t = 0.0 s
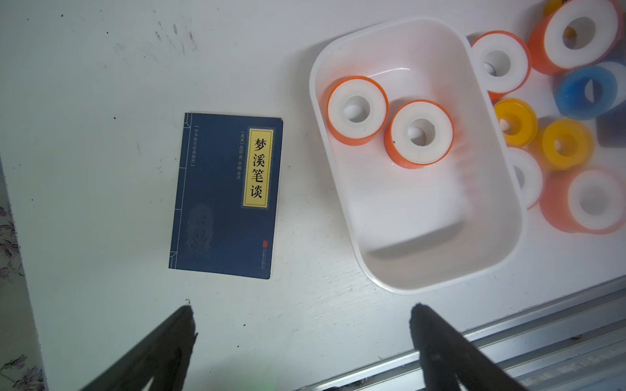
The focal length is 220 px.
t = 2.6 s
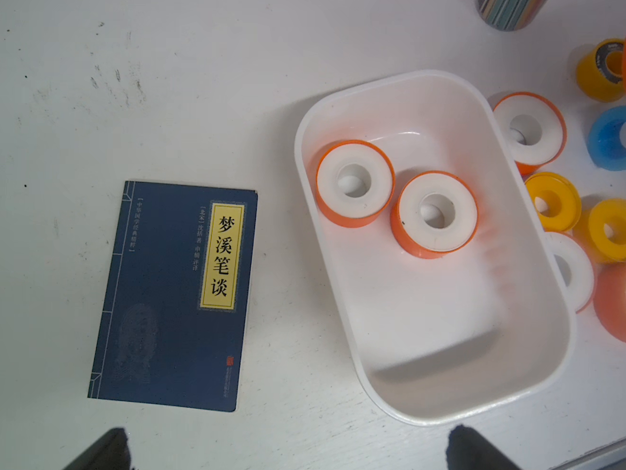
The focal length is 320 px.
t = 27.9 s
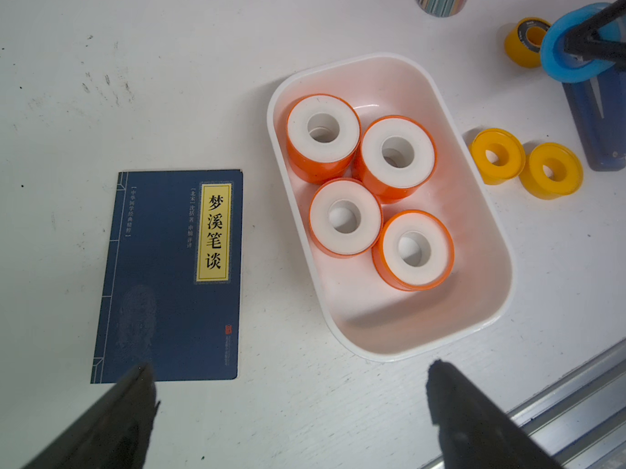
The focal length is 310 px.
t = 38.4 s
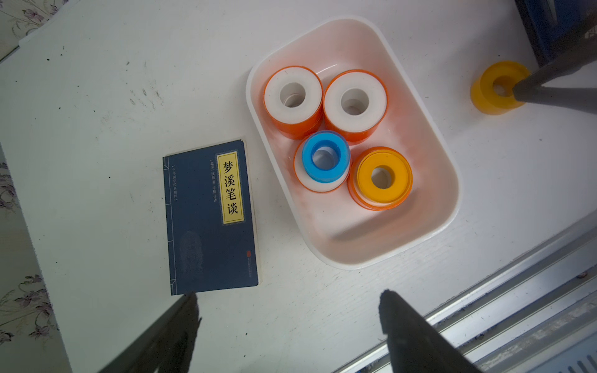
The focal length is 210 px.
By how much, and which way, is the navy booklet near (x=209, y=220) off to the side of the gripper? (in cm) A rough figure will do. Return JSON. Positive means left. {"left_cm": 12}
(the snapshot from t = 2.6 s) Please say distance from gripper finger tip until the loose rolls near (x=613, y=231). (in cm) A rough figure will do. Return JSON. {"answer_cm": 38}
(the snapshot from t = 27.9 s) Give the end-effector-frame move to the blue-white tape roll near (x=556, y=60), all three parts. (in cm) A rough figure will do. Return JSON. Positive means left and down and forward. {"left_cm": -23, "down_cm": -7, "forward_cm": 24}
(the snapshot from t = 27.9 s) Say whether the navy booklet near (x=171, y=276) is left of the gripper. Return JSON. {"answer": true}
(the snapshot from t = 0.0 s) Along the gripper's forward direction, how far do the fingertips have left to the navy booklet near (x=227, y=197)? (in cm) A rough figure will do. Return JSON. {"answer_cm": 18}
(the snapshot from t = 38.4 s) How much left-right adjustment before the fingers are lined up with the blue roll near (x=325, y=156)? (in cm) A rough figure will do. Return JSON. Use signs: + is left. {"left_cm": -4}
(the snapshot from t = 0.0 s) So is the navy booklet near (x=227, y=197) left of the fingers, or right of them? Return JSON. {"answer": "left"}
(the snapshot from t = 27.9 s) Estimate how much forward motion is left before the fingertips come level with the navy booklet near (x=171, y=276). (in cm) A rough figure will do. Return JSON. {"answer_cm": 17}
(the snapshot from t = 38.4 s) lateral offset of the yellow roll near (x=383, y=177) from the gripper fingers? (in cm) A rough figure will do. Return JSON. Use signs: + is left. {"left_cm": -11}
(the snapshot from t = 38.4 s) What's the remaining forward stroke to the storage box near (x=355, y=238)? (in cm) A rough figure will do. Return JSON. {"answer_cm": 14}
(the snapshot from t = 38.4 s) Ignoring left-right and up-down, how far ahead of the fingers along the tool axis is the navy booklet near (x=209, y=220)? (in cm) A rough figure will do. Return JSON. {"answer_cm": 17}
